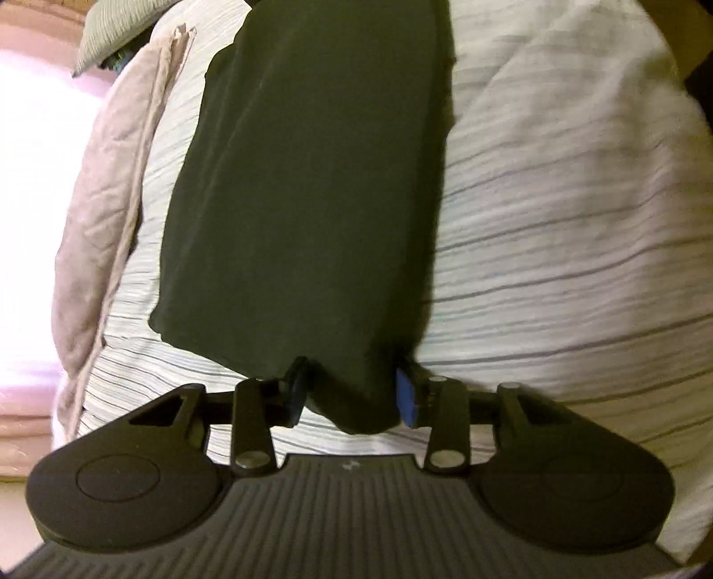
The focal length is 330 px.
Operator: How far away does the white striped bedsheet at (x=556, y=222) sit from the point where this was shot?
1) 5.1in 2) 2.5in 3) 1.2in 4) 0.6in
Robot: 1)
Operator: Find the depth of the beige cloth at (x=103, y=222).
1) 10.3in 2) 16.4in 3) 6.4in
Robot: 2)
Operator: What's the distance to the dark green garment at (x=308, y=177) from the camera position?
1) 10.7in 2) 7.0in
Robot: 2)
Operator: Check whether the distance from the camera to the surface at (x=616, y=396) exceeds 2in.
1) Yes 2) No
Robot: 1)
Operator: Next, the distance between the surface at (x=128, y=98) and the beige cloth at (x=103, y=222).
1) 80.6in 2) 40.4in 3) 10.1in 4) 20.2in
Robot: 3)
